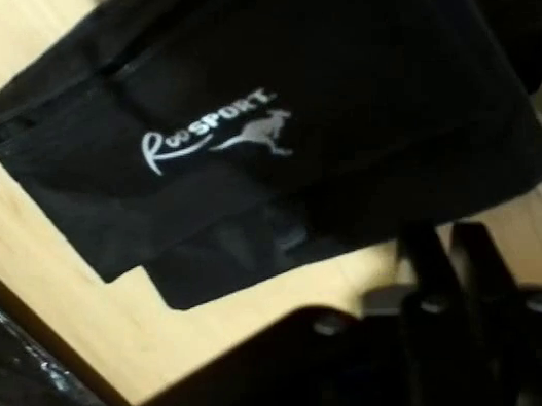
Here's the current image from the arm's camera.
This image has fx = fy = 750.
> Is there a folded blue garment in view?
No.
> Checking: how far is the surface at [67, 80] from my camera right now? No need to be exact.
~20 centimetres.
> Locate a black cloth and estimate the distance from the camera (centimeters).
[285, 87], 19 centimetres
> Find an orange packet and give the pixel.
No orange packet visible.
